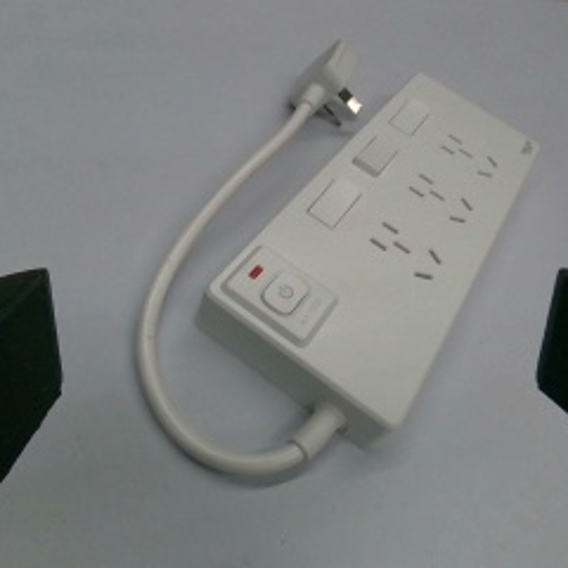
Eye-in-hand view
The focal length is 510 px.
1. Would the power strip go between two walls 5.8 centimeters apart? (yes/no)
No.
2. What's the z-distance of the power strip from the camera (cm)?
About 19.8 centimeters.
